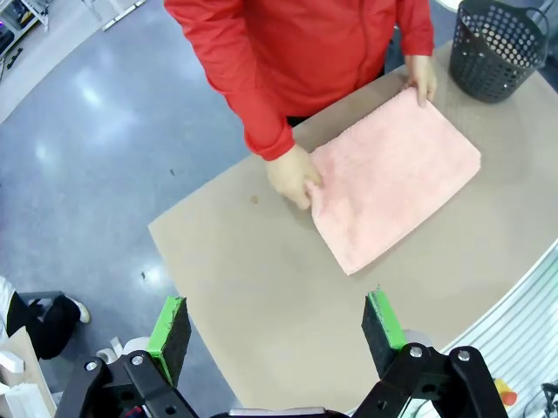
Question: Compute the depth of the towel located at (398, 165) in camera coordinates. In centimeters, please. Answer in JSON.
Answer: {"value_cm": 64.9}

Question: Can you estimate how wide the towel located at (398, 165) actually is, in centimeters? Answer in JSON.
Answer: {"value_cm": 26.0}

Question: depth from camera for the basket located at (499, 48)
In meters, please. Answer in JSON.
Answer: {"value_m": 0.649}

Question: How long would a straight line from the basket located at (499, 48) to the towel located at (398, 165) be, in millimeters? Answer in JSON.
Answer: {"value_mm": 515}

